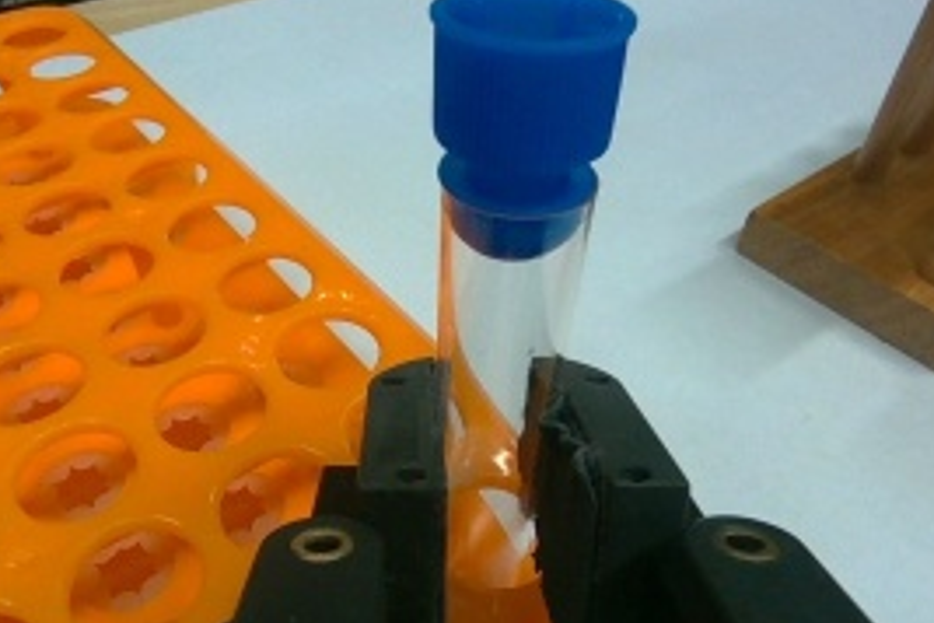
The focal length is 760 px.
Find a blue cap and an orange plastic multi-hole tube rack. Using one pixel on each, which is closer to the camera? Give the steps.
Blue cap: at (533, 40), depth: about 5.1 cm
Orange plastic multi-hole tube rack: at (33, 344), depth: about 13.4 cm
Compare the depths: 5.1 < 13.4
Closer to the camera: blue cap
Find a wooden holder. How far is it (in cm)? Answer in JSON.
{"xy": [883, 232], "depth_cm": 21.8}
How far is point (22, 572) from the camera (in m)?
0.10
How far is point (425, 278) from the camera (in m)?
0.22
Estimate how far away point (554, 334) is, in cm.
7.4
